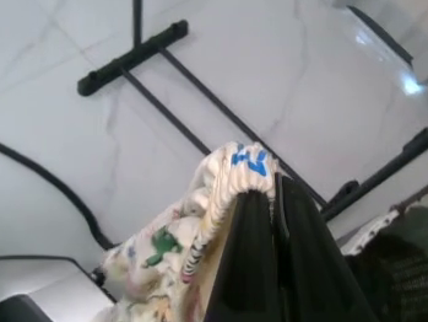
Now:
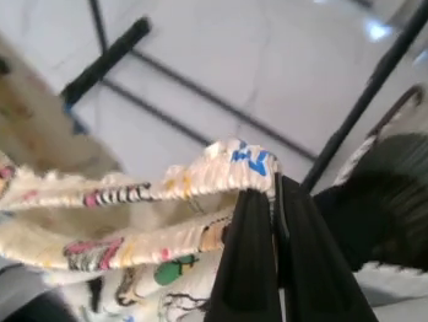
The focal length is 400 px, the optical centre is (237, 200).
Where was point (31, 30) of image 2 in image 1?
[66, 6]
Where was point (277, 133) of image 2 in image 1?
[292, 169]
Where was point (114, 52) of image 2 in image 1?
[146, 48]
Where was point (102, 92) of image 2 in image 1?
[124, 87]
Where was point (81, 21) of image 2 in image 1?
[119, 9]
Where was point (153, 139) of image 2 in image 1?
[166, 147]
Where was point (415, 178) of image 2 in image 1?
[423, 249]
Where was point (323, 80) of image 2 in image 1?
[348, 125]
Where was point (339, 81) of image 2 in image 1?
[363, 130]
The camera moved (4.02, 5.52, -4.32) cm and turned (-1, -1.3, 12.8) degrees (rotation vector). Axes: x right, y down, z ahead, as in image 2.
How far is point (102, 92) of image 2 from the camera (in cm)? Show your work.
In image 1: (124, 87)
Lens distortion: small
Corrected for the turn = (124, 87) rotated by (1, 1.3, -12.8) degrees = (110, 107)
Parallax in y = 107 - 92 = 15 px
Pixels from centre = 107 - 200 = -93 px
Depth = (focal length × move down - pixels from centre × move ahead) / parallax = (400 × 5.52 - (-93) × (-4.32)) / 15 = (2208 - 401.76) / 15 = 1806.24 / 15 = 120.4 cm
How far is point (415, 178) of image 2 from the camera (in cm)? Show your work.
In image 1: (423, 249)
Lens distortion: small
Corrected for the turn = (423, 249) rotated by (1, 1.3, -12.8) degrees = (439, 199)
Parallax in x = 439 - 415 = 24 px
Pixels from centre = 439 - 237 = 202 px
Depth = (focal length × move right - pixels from centre × move ahead) / parallax = (400 × 4.02 - 202 × (-4.32)) / 24 = (1608 - (-872.64)) / 24 = 2480.64 / 24 = 103.4 cm
